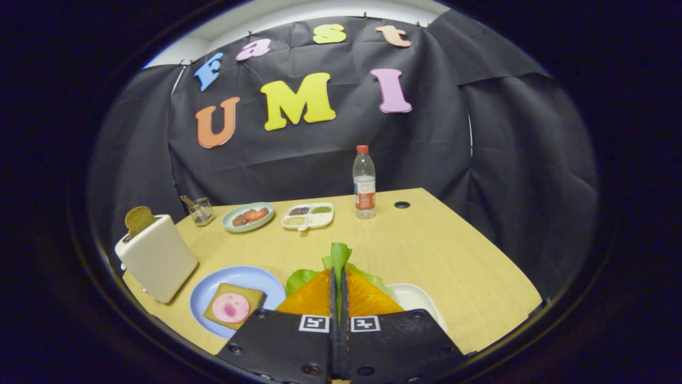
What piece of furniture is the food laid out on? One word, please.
Table
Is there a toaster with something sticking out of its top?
Yes, a white one.
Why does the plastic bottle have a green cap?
It doesn't; the cap is red.
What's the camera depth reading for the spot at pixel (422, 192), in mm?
Roughly 647 mm.
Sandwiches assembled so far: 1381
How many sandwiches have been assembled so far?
So far, 1381 sandwiches have been assembled.
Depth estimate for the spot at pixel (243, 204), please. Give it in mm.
Roughly 818 mm.
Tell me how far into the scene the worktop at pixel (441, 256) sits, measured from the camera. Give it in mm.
Roughly 296 mm.
